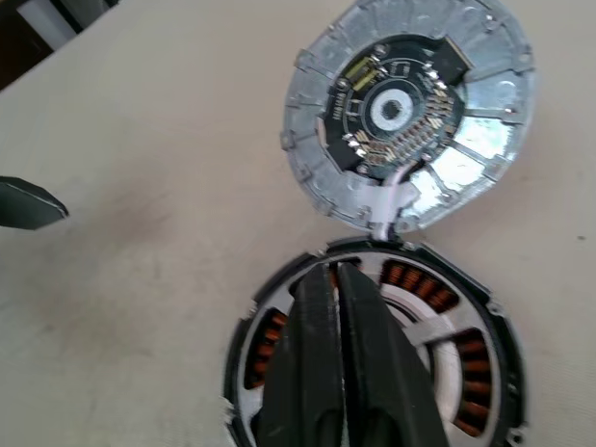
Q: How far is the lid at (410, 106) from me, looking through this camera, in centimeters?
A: 13.5 centimeters
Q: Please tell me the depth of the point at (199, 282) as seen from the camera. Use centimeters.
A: 19.0 centimeters
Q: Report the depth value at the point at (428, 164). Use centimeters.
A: 13.0 centimeters
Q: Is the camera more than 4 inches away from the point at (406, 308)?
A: Yes
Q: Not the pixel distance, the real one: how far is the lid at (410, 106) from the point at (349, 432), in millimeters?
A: 109 millimeters
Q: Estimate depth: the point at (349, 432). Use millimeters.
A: 66 millimeters
